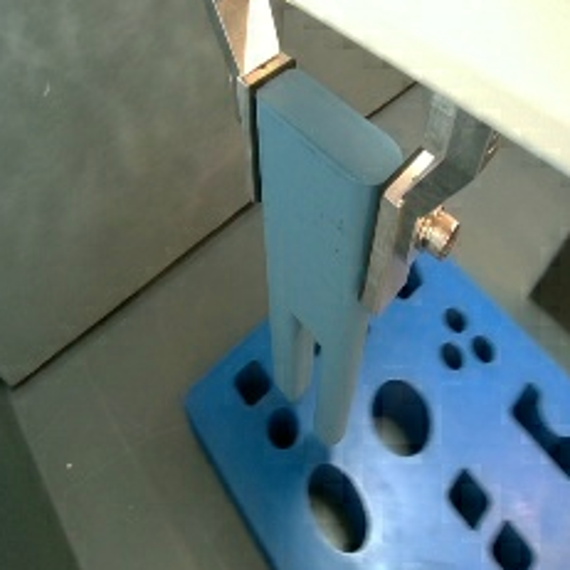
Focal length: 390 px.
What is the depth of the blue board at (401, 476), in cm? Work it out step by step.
Actual size ~ 24.4 cm
Edge pixels: (265, 554), (569, 381)
Size in pixels = sqrt((569 - 265)**2 + (554 - 381)**2) = 350 px
Distance = focal length * actual size / size in pixels = 390 * 24.4 / 350 = 27.2 cm
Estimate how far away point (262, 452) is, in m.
0.255
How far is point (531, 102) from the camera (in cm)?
6.6
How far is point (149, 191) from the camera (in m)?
0.350
